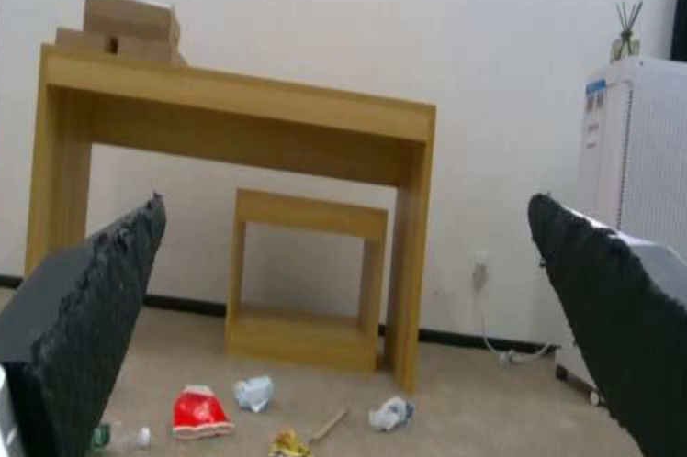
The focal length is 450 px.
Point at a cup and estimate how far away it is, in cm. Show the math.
Pixel: (200, 413)
Opposite edges: (172, 412), (223, 412)
Size in the image = 223 - 172 = 51 px
True size ~ 13.0 cm
Depth = focal length * true size / size in the image = 450 * 13.0 / 51 = 114.7 cm
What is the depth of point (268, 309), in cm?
195.7
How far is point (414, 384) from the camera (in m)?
1.64
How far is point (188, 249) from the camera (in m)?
2.13
